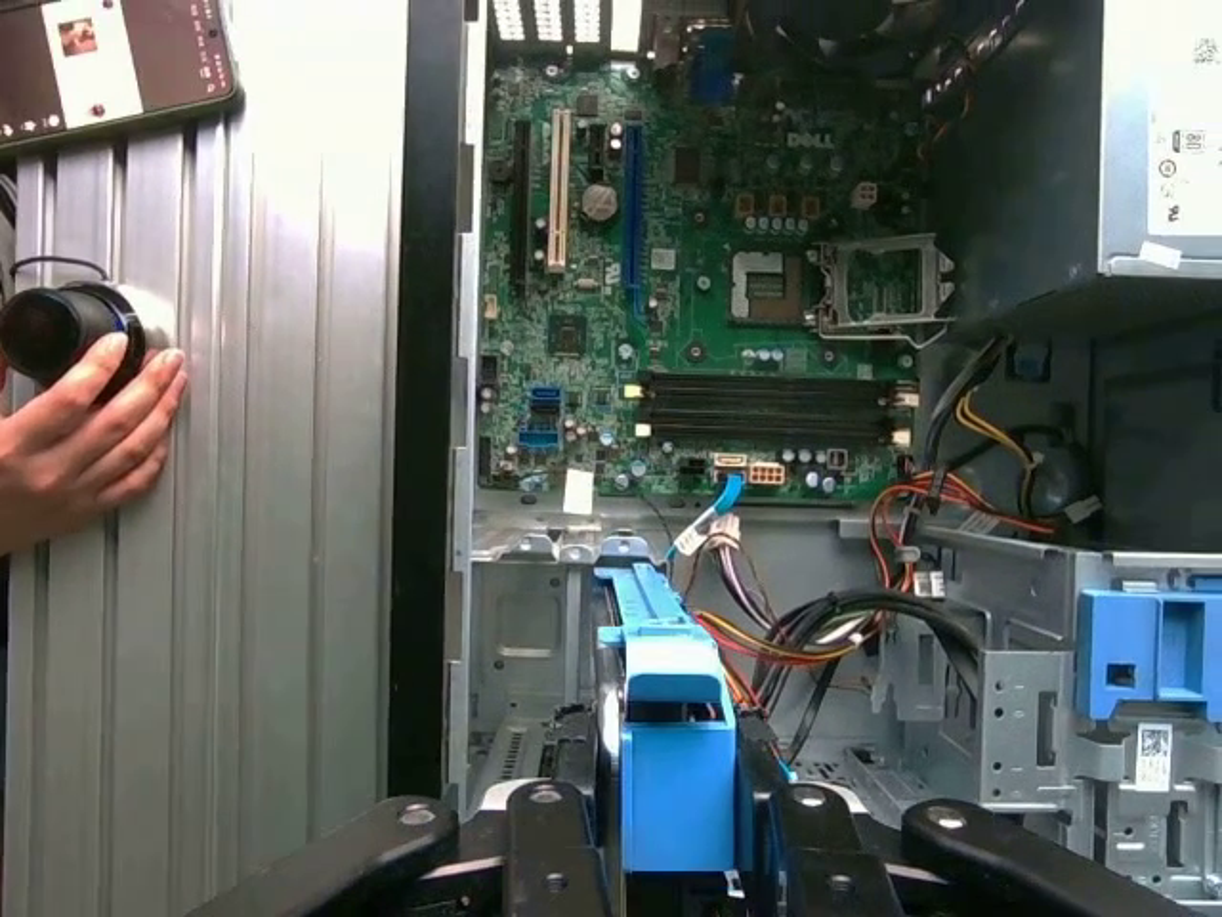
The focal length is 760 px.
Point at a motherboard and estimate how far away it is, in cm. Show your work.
Pixel: (715, 268)
Edges: (703, 493), (721, 69)
Size in the image = sqrt((721 - 703)**2 + (493 - 69)**2) = 424 px
Physical size ~ 23.0 cm
Depth = focal length * physical size / size in the image = 760 * 23.0 / 424 = 41.2 cm
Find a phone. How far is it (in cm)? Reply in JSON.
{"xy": [90, 67], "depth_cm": 42.0}
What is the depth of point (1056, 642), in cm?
28.6
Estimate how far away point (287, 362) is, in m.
0.431
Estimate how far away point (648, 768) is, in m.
0.135
